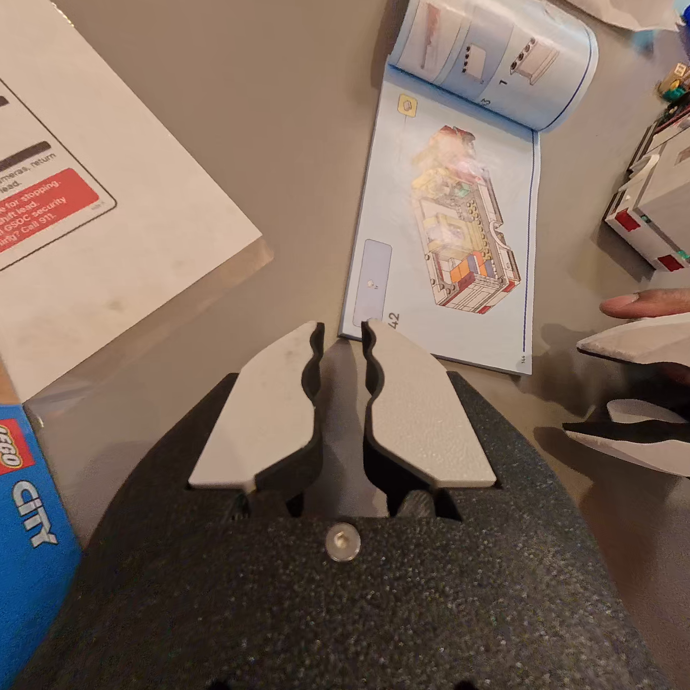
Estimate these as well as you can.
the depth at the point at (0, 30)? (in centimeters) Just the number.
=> 14.1
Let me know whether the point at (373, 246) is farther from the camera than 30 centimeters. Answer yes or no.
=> No.
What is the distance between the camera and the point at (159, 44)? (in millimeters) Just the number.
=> 161
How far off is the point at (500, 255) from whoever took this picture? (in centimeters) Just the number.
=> 19.6
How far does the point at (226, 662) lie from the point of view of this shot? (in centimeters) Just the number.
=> 3.8
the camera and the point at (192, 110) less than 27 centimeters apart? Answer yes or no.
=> Yes.
